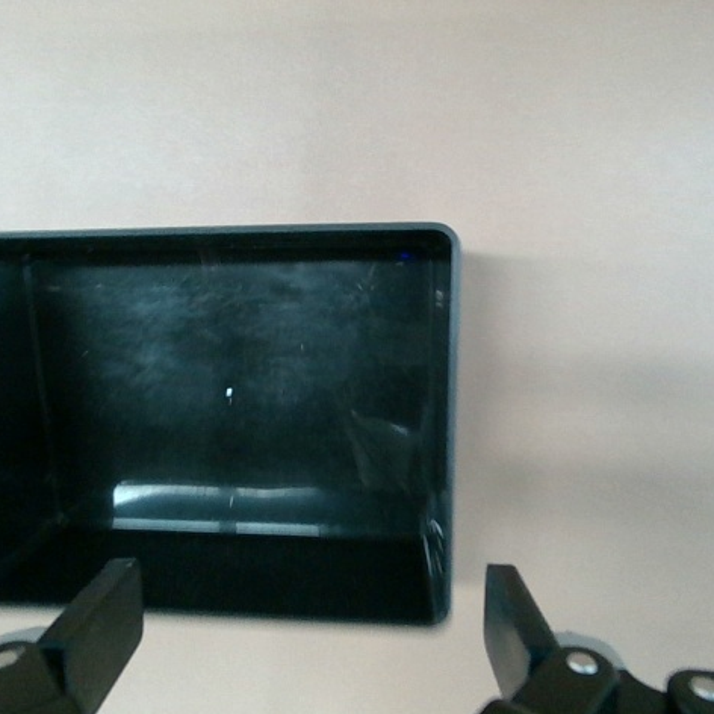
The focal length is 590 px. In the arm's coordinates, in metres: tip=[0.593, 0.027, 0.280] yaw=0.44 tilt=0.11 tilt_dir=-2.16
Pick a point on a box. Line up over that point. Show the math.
Box: pixel (214, 404)
Going straight down, the gripper lands at: (373, 385)
Gap right in the picture ≈ -0.119 m
Gap up in the picture ≈ -0.015 m
Picture right, in the arm's axes = (cos(yaw), sin(yaw)) = (cos(0.44), sin(0.44)) = (0.905, 0.426)
Picture up, in the arm's axes = (-sin(yaw), cos(yaw)) = (-0.426, 0.905)
Move = gap right × picture right + gap up × picture up = -0.119 × (0.905, 0.426) + (-0.015) × (-0.426, 0.905) = (-0.101, -0.064) m
New position = tip + move = (0.593, 0.027) + (-0.101, -0.064) = (0.492, -0.037) m
Distance to move = √((-0.101)² + (-0.064)²) = 0.120 m
Already lined up (within 0.02 m)? 0.120 ≥ 0.02, so no
